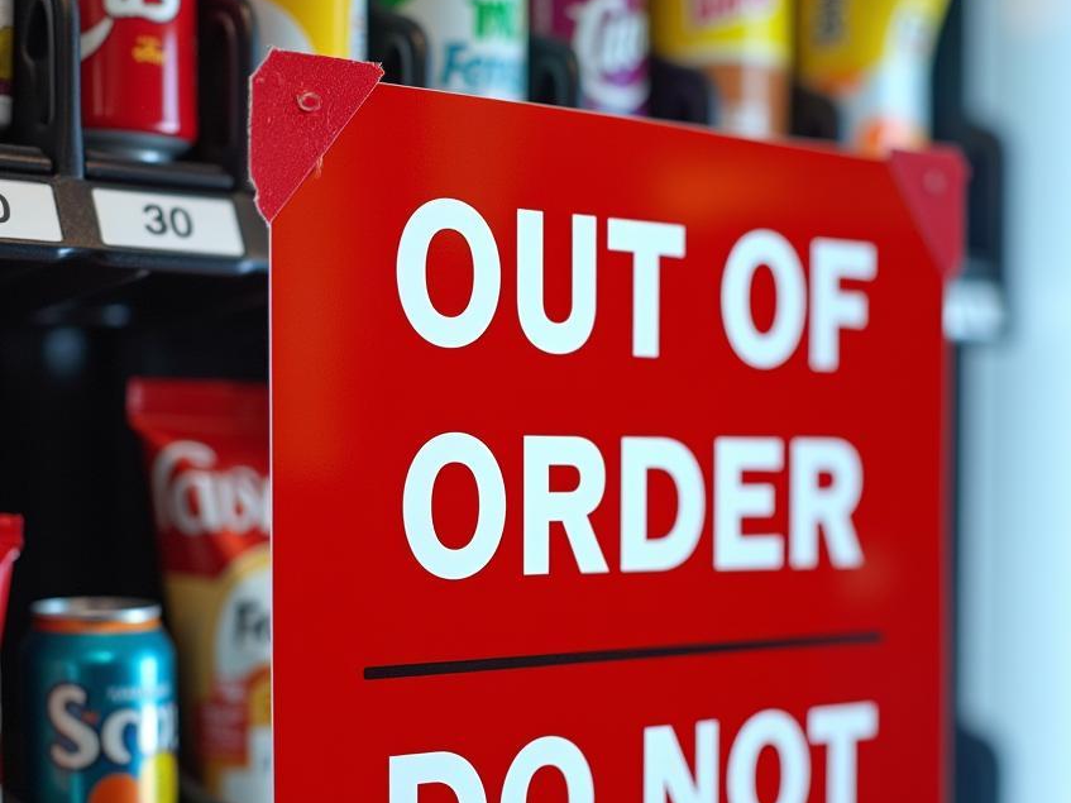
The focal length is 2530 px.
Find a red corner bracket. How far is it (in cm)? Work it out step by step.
Pixel: (301, 118)
Edges: (257, 205), (334, 57)
Apparent span = √((334 - 257)² + (205 - 57)²) = 167 px
Actual span ≈ 4.5 cm
Depth = focal length · actual span / apparent span = 2530 · 4.5 / 167 = 68.2 cm
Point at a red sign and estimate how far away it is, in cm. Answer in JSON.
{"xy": [588, 625], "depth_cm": 73.9}
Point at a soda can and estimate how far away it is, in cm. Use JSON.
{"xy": [109, 772], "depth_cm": 75.7}
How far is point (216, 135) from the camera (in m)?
0.76
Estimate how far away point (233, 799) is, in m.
0.81
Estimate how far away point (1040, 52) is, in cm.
98.8
